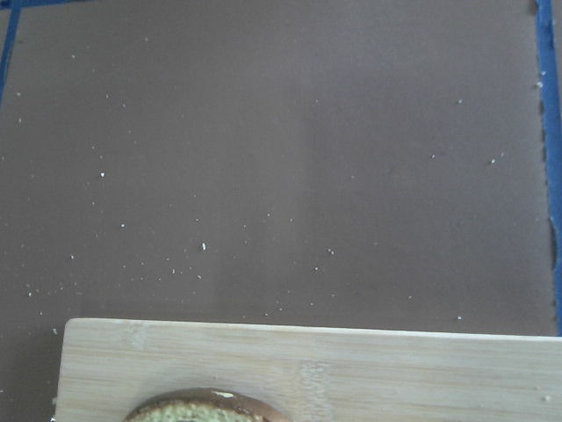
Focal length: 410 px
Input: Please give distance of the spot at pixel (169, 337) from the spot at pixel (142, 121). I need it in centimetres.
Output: In the real scene, the spot at pixel (169, 337) and the spot at pixel (142, 121) are separated by 16cm, point to point.
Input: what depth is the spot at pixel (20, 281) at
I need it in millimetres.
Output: The z-distance from the camera to the spot at pixel (20, 281) is 296mm.
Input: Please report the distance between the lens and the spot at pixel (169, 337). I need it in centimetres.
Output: The spot at pixel (169, 337) appears at a camera distance of 25cm.
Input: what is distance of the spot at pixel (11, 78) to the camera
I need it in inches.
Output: From the viewpoint of this photo, the spot at pixel (11, 78) is 13in away.
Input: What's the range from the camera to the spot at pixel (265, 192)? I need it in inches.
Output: The distance from the camera to the spot at pixel (265, 192) is 11in.
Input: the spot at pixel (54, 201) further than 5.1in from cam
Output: yes
